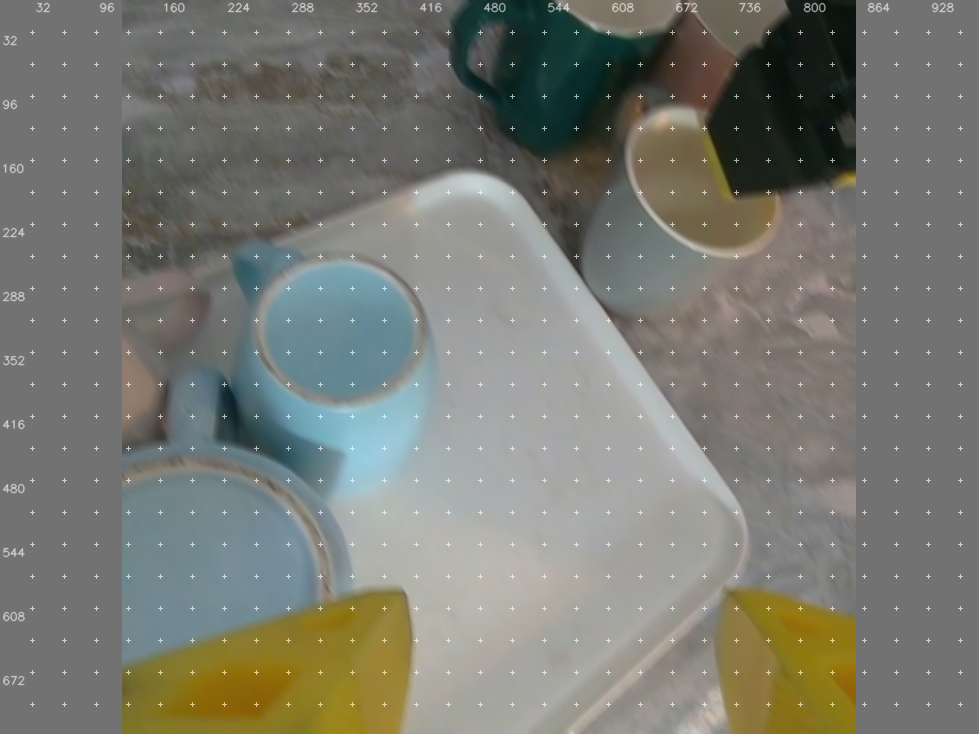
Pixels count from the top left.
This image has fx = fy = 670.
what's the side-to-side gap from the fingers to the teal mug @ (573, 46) right by 0.4 centimetres
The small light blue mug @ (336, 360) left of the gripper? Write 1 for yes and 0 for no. 1
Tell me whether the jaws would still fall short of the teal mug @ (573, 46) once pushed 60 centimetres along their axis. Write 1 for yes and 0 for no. 0
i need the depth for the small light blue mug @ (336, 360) approximately 22.4 centimetres
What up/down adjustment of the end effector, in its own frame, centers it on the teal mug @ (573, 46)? up by 7.8 centimetres
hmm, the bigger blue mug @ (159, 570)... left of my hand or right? left
